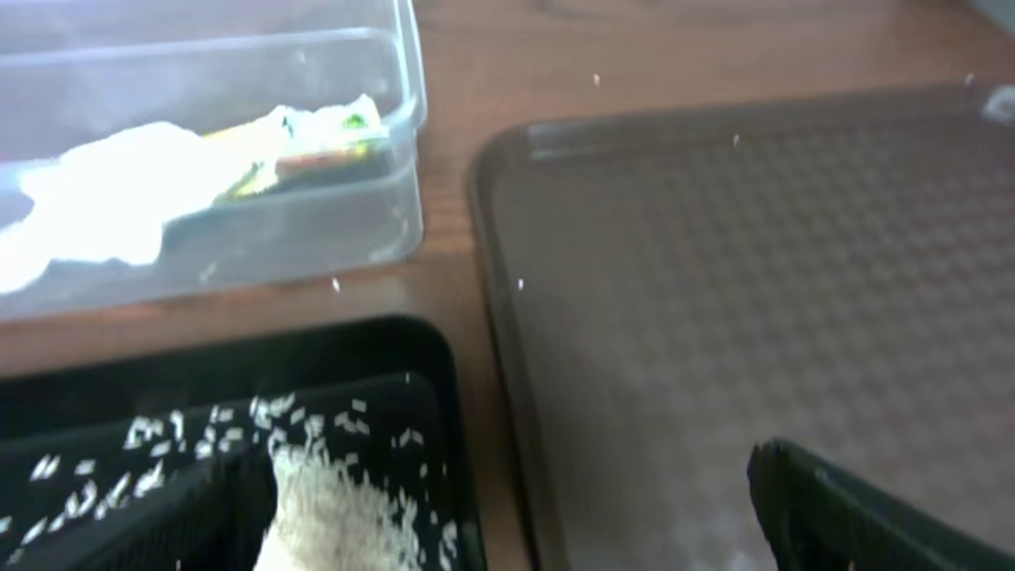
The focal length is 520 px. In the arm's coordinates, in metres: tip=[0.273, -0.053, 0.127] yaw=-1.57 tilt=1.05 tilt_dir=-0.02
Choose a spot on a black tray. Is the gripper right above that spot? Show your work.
Black tray: at (378, 364)
Where the gripper would land: (493, 556)
Gap right in the picture ≈ -0.056 m
Gap up in the picture ≈ 0.078 m
Picture right, in the arm's axes = (cos(yaw), sin(yaw)) = (cos(-1.57), sin(-1.57)) = (0.001, -1.000)
Picture up, in the arm's axes = (-sin(yaw), cos(yaw)) = (1.000, 0.001)
Move = gap right · picture right + gap up · picture up = -0.056 · (0.001, -1.000) + 0.078 · (1.000, 0.001) = (0.078, 0.056) m
Target = tip + move = (0.273, -0.053) + (0.078, 0.056) = (0.351, 0.003) m
Distance to move = √(0.078² + 0.056²) = 0.096 m
Lined up (within 0.02 m)? 0.096 ≥ 0.02, so no
